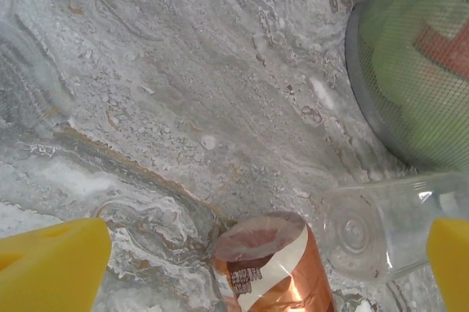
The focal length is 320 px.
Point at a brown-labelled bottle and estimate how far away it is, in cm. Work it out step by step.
Pixel: (271, 267)
Edges: (219, 286), (320, 256)
Apparent size = √((320 − 219)² + (286 − 256)²) = 105 px
Physical size ≈ 5.6 cm
Depth = focal length × physical size / apparent size = 320 × 5.6 / 105 = 17.1 cm
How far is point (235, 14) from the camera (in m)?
0.260
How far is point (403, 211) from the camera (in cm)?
21.2
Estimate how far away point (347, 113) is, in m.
0.291
